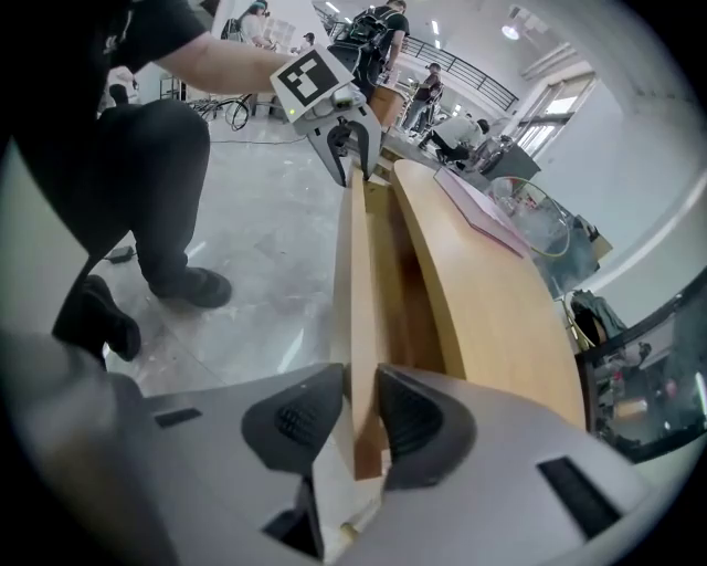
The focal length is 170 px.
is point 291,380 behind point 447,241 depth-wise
No.
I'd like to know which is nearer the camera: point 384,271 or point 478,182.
Point 384,271.
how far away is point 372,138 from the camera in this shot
20.0cm.
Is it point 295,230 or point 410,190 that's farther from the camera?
Point 295,230.
